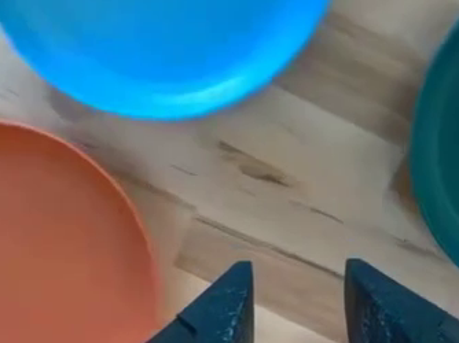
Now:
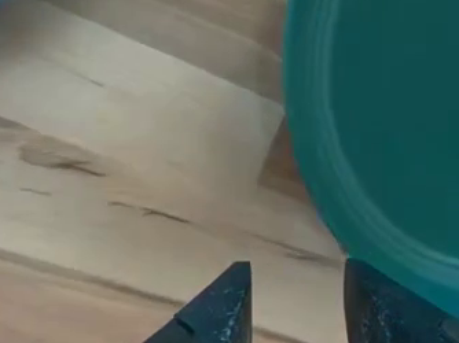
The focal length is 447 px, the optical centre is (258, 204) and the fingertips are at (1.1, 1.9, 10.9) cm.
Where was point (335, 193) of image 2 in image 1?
[433, 206]
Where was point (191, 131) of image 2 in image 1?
[345, 161]
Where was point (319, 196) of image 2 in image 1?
[424, 208]
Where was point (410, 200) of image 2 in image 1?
out of view
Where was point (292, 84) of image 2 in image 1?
[415, 136]
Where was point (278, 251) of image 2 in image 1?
[390, 240]
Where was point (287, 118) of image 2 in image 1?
[408, 157]
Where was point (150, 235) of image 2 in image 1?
[311, 223]
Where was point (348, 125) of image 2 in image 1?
[446, 163]
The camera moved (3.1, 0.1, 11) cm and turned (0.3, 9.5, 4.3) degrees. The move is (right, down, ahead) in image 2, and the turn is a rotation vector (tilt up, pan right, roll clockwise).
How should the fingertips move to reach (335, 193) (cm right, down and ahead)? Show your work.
Same point in image 1: (433, 206)
Lens distortion: small, but the shift is too small to rely on once the turn is undone
Depth by eye ~ 17.4 cm
Right of the camera = (x - centre x) * depth / focal length = (335 - 258) * 17.4 / 447 = 3.0 cm
Down from the camera = (y - centre y) * depth / focal length = (193 - 204) * 17.4 / 447 = -0.4 cm
Offset = (right, down, depth) - fingertips = (3.0, -0.4, 17.4) - (1.1, 1.9, 10.9) = (1.9, -2.3, 6.5) cm
Between the fingers? no
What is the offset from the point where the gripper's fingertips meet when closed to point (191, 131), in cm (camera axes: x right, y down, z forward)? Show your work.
Same point in image 1: (345, 161)
Lens distortion: small
With the camera's turn undone = (345, 161) rotated by (-0.3, -9.5, -4.3) degrees = (267, 161)
Disparity in x = 267 - 191 = 76 px
Pixels from centre = 267 - 258 = 9 px
Depth = (focal length * move right - pixels from centre * move ahead) / disparity = (447 * 3.1 - 9 * 11) / 76 = (1385.7 - 99) / 76 = 1286.7 / 76 = 16.9 cm
Right of the camera = (x - centre x) * depth / focal length = (191 - 258) * 16.9 / 447 = -2.5 cm
Down from the camera = (y - centre y) * depth / focal length = (131 - 204) * 16.9 / 447 = -2.8 cm
Offset = (right, down, depth) - fingertips = (-2.5, -2.8, 16.9) - (1.1, 1.9, 10.9) = (-3.6, -4.7, 6.0) cm
Between the fingers? no
